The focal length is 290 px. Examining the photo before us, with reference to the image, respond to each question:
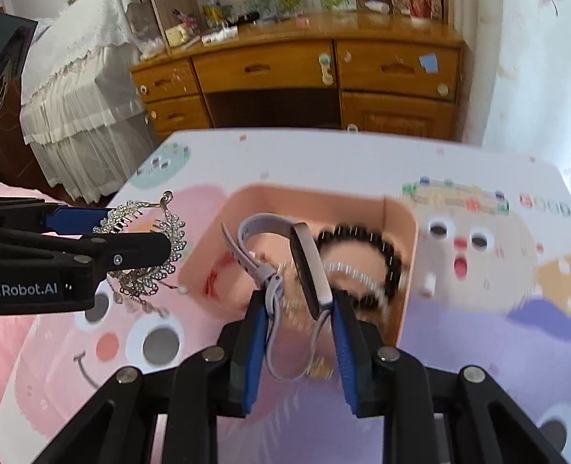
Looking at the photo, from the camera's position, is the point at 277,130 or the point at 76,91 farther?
the point at 76,91

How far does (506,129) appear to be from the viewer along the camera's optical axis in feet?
1.13

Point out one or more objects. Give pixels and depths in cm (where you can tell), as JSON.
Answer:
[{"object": "lace-covered bed", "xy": [85, 86]}, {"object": "wooden dresser", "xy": [298, 72], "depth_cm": 75.8}, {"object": "tray", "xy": [312, 195], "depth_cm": 26.7}, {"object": "red string bracelet", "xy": [215, 271]}, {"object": "pale pink watch", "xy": [310, 271], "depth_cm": 12.1}, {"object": "clip", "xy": [147, 281], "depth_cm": 15.4}]

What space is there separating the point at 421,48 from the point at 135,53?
1.16m

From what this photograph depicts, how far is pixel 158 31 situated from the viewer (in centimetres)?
101.9

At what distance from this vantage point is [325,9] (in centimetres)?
98.2

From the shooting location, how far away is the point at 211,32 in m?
0.95

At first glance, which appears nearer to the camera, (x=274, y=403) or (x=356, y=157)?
(x=274, y=403)

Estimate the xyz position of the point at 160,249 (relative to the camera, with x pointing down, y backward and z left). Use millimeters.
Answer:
(10, -150, 69)

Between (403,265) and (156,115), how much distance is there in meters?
1.21

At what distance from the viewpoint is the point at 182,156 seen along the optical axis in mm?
447

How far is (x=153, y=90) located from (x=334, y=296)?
118.6 cm

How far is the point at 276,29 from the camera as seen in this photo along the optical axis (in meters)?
0.76

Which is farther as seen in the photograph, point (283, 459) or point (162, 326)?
point (162, 326)

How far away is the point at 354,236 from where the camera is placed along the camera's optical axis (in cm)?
26.7

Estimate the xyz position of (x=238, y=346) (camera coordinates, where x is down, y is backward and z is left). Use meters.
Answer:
(0.034, -0.081, 0.014)

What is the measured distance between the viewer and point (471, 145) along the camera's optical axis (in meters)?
0.53

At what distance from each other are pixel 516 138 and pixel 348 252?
1.182ft
